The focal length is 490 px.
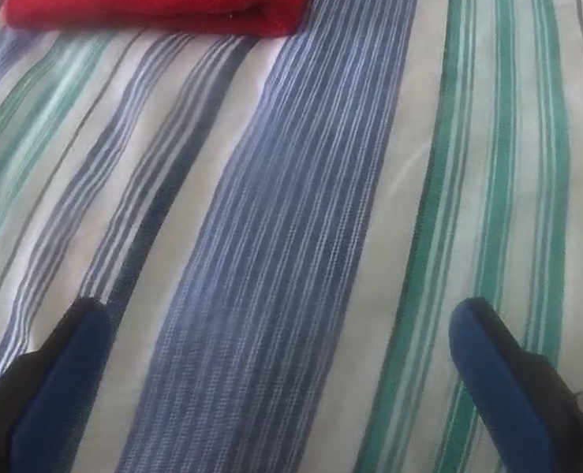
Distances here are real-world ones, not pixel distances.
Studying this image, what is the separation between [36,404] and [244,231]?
0.293 ft

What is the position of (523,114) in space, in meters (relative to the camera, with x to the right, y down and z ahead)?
(0.083, -0.041, 0.155)

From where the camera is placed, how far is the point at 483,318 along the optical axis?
0.331 ft

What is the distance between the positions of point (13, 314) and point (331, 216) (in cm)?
11.5

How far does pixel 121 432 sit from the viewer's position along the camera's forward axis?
12.9cm

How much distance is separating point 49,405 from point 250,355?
0.066 metres

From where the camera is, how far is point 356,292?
13.8 cm

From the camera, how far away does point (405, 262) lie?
0.459 ft

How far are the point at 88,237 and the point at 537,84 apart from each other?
0.569 ft

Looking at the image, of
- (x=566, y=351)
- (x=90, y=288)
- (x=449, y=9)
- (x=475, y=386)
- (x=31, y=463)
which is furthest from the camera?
(x=449, y=9)

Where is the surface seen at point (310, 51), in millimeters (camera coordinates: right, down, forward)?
(8, -73, 182)

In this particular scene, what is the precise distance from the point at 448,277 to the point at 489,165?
0.042 metres

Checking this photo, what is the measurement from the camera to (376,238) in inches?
5.69

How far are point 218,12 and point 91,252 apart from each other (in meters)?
0.113

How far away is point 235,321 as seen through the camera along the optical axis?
139 mm

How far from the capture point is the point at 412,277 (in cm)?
13.8

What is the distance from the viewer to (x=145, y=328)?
0.467 feet

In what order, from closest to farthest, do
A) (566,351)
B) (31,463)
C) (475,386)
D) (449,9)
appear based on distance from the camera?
(31,463) < (475,386) < (566,351) < (449,9)

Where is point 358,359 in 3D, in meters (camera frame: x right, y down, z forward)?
(0.018, 0.034, 0.130)

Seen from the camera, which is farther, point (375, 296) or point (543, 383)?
point (375, 296)

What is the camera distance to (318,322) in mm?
136

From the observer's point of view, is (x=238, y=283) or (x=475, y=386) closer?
(x=475, y=386)

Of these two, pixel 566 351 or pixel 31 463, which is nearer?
pixel 31 463
